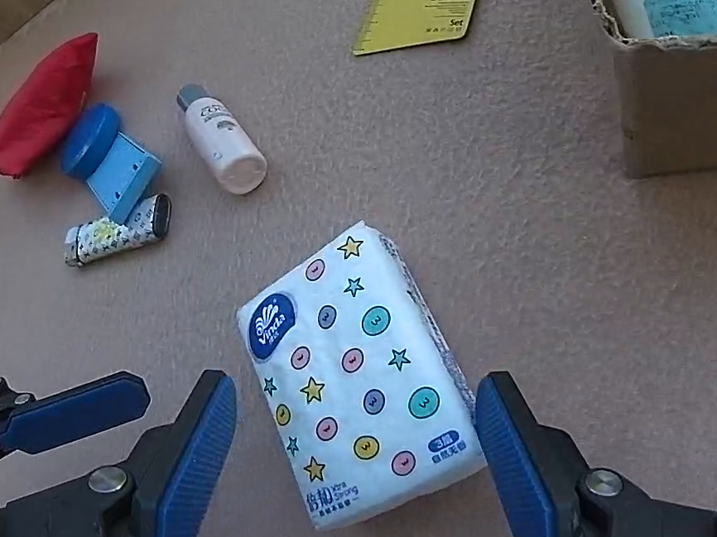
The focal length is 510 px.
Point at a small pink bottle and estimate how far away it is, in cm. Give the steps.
Position in the image: (223, 141)
Edge pixels: (197, 152), (240, 123)
Size in the image = √((240 − 197)² + (152 − 123)²) = 52 px
Actual size ≈ 2.2 cm
Depth = focal length × actual size ÷ size in the image = 510 × 2.2 ÷ 52 = 21.6 cm
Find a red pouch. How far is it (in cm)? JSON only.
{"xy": [45, 106], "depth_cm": 27.5}
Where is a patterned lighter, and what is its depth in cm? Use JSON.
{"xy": [120, 242], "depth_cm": 23.1}
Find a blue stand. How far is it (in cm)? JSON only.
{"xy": [106, 164], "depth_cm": 26.5}
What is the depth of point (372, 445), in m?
0.119
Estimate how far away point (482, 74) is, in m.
0.174
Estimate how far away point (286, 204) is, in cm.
19.7
